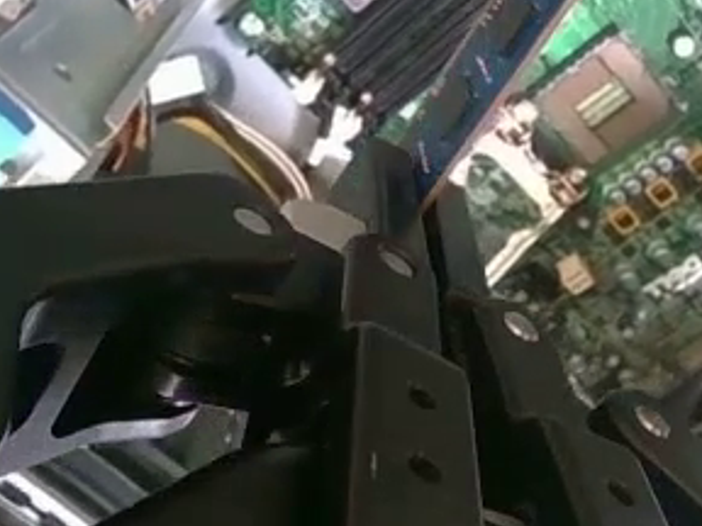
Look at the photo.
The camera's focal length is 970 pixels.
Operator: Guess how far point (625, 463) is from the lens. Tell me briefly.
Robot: It's roughly 9.5cm from the lens.
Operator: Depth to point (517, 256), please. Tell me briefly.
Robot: Roughly 38.6cm from the viewpoint.
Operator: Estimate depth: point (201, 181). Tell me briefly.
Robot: I'd say 11.3cm.
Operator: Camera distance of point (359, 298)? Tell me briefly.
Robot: About 10.6cm from the camera.
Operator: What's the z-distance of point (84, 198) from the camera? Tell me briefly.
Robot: Estimated at 9.7cm.
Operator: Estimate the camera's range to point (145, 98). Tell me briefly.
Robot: Point (145, 98) sits about 33.5cm away.
